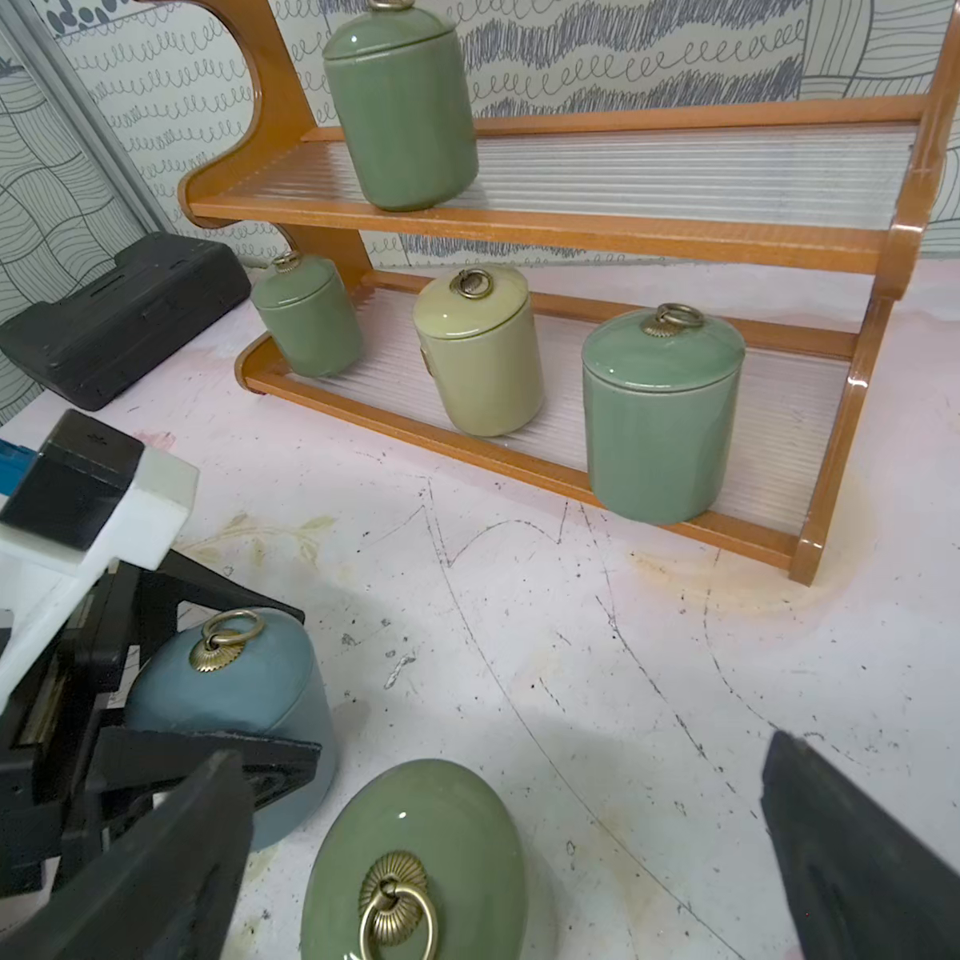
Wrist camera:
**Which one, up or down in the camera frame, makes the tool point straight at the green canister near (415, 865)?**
down

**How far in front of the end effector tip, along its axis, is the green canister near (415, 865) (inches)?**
1.4 inches

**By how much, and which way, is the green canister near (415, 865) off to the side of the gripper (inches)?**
left 1.1 inches

